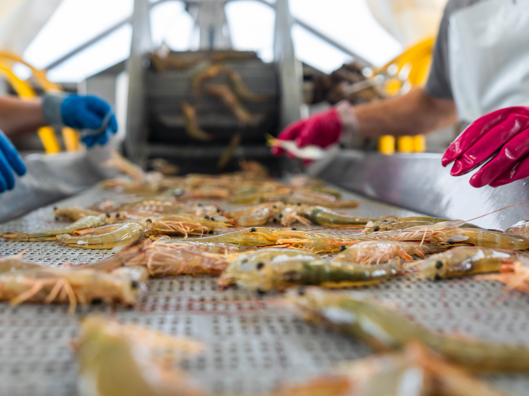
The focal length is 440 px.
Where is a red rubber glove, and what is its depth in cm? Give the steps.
Pixel: (313, 130)
Endpoints: (271, 147), (341, 121)
Apparent size = √((341 − 271)² + (147 − 121)²) = 75 px
Real size ≈ 14.9 cm
Depth = focal length × real size / apparent size = 440 × 14.9 / 75 = 87.4 cm
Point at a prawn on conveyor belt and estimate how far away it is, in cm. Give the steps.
Pixel: (299, 271)
Endpoints: (227, 270), (398, 272)
Apparent size = √((398 − 227)² + (272 − 270)²) = 171 px
Real size ≈ 14.2 cm
Depth = focal length × real size / apparent size = 440 × 14.2 / 171 = 36.5 cm
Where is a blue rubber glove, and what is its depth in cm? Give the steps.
Pixel: (81, 115)
Endpoints: (42, 101), (117, 128)
Apparent size = √((117 − 42)² + (128 − 101)²) = 80 px
Real size ≈ 14.8 cm
Depth = focal length × real size / apparent size = 440 × 14.8 / 80 = 81.4 cm
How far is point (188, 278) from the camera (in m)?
0.390
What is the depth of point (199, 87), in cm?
103.4
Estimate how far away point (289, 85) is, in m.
1.016
